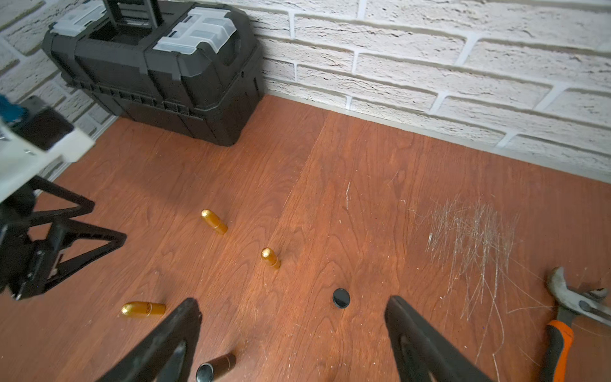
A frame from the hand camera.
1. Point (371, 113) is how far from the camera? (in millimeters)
Point (371, 113) sits about 499mm away.
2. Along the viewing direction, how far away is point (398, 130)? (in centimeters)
46cm from the camera.
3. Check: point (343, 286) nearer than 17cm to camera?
no
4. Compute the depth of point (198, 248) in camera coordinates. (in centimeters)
Its depth is about 37cm.
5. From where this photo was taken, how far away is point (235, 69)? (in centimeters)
Looks like 39cm.
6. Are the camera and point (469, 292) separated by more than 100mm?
yes
